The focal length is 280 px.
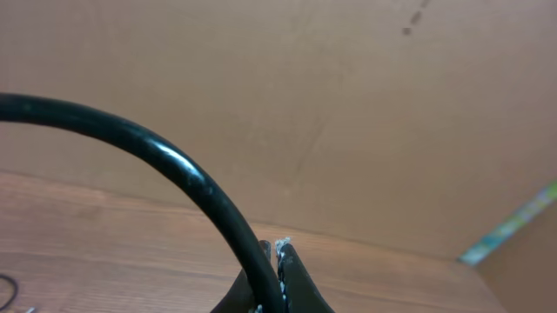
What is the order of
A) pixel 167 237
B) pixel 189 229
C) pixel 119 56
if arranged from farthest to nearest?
pixel 189 229 → pixel 167 237 → pixel 119 56

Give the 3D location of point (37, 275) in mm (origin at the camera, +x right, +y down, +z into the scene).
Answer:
(-363, 178, 421)

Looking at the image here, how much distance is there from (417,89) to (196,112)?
1.412 feet

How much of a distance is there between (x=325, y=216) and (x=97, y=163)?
1.739 ft

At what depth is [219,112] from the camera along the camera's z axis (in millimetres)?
534

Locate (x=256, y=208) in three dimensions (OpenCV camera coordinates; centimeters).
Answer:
(-5.5, 12.3, 68.3)

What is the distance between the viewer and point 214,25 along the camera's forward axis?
44.8cm

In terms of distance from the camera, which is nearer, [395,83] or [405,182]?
[395,83]

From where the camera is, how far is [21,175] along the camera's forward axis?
0.543m

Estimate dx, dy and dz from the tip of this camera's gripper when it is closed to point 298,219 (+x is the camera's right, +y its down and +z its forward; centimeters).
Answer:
(5.2, 12.6, 62.8)

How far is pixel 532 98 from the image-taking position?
1.940 ft

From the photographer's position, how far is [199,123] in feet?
1.778

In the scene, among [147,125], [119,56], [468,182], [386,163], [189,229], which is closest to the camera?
[119,56]

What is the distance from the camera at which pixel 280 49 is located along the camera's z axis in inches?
18.95

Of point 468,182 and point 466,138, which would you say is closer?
point 466,138

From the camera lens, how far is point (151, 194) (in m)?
0.615

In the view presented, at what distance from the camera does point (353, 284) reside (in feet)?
2.178

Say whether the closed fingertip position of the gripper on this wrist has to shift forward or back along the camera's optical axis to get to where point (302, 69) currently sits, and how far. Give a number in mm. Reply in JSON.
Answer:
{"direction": "forward", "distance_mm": 411}

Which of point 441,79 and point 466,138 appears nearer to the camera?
point 441,79

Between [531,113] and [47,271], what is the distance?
96.7 cm

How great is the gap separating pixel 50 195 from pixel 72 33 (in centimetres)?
30.8

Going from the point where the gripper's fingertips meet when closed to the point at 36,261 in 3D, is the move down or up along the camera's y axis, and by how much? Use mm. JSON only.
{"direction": "down", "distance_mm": 128}

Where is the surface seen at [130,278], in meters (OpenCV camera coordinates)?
(-0.251, 0.204, 0.471)

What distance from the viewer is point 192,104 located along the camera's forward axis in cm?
51.8

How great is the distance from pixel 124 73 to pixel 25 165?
28.5cm

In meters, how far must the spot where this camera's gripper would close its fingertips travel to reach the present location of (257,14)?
0.438

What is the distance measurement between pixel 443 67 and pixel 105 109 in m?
0.629
